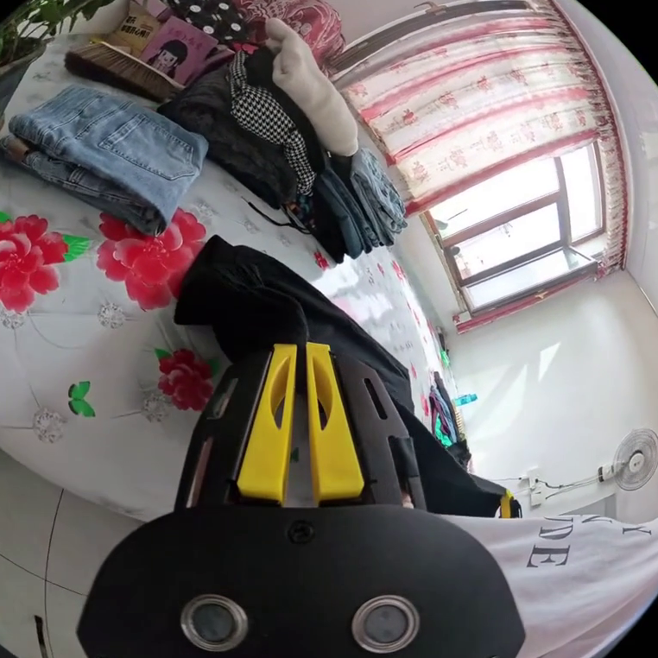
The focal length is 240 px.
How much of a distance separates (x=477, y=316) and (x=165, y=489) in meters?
2.931

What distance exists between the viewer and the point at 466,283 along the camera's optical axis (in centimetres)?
266.5

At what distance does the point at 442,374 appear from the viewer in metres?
2.187

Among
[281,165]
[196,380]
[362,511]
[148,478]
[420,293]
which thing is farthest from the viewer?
[420,293]

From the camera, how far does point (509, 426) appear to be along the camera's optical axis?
76.72 inches

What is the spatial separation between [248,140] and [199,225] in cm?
27.7

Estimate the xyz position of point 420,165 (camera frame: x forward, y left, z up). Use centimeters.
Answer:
(164.1, -76.0, 131.0)

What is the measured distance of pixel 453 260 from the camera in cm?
253.0

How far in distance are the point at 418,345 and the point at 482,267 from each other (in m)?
1.752

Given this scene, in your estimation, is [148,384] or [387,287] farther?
[387,287]

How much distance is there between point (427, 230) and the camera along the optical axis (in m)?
2.063

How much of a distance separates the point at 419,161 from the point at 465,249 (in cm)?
120.8

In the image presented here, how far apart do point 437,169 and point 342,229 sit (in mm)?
1535

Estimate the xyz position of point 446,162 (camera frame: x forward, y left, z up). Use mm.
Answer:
(1583, -972, 1336)

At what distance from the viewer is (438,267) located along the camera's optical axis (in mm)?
2340

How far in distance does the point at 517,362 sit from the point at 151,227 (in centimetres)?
305.6

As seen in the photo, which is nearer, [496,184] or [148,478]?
[148,478]

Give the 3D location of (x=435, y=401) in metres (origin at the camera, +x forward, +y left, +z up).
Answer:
(1.409, -0.676, -0.445)

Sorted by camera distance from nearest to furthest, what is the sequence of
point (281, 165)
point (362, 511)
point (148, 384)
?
point (362, 511) < point (148, 384) < point (281, 165)

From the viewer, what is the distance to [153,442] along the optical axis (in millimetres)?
212

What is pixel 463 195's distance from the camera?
197.3 cm

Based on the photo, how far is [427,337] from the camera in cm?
209.4

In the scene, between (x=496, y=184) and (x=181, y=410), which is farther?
(x=496, y=184)
